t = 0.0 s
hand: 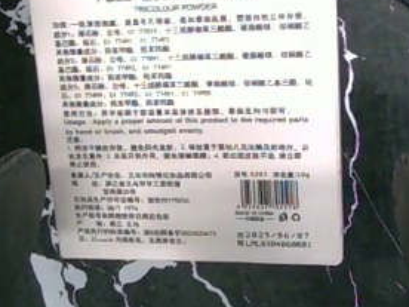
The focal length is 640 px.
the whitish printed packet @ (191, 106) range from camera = 17.8 cm
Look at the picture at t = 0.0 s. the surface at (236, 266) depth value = 19.3 cm
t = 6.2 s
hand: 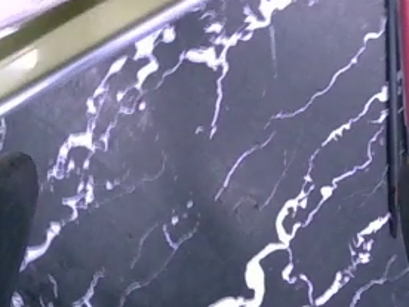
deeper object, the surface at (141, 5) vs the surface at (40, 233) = The surface at (40, 233)
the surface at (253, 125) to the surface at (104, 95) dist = 8.7 cm
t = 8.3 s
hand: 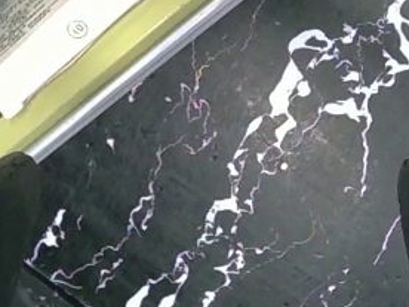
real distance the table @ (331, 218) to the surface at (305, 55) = 8.9 cm
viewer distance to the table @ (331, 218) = 34.7 cm
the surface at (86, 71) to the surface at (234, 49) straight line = 14.1 cm
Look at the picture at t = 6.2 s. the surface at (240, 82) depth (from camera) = 36.8 cm
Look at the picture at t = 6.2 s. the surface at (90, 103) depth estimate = 36.6 cm
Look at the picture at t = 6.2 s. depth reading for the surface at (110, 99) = 36.6 cm
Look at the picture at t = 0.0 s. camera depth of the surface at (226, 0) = 16.4 cm
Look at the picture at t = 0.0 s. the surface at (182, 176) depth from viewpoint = 18.5 cm
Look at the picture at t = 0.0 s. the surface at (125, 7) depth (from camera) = 17.1 cm
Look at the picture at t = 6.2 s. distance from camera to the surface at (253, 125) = 37.7 cm
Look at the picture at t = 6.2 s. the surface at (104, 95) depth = 36.5 cm
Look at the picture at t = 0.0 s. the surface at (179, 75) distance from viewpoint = 17.6 cm
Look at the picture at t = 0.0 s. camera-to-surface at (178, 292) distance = 20.0 cm
